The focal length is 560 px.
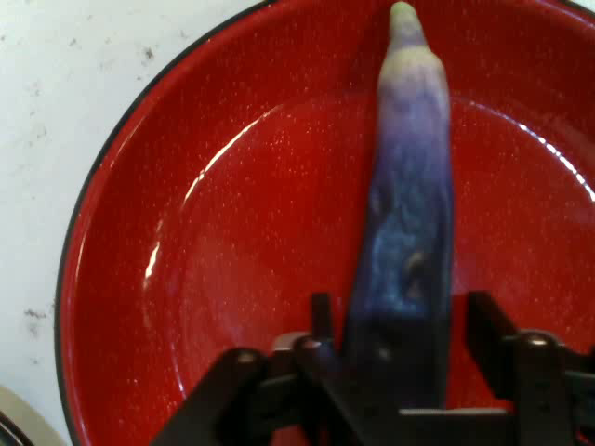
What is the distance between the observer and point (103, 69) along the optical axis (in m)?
0.241

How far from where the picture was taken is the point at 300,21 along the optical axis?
206 millimetres

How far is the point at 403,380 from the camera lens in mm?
202

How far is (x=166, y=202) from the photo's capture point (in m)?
0.224

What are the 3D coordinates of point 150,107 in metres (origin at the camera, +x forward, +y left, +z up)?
(0.203, 0.053, 0.041)

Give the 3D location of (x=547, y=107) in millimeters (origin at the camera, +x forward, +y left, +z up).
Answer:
(219, -96, 44)

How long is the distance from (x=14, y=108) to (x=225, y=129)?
9.4cm

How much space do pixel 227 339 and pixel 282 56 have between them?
0.112m

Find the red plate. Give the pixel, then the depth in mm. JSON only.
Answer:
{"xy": [233, 261], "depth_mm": 225}

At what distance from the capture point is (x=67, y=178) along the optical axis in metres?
0.238

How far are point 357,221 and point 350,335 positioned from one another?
4.5 centimetres

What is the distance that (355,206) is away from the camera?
0.223 meters

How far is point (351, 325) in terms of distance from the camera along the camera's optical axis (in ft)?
0.694

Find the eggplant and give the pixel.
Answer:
[409, 205]

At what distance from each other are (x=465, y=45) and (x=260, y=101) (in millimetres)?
81

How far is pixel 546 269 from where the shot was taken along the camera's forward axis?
219 millimetres
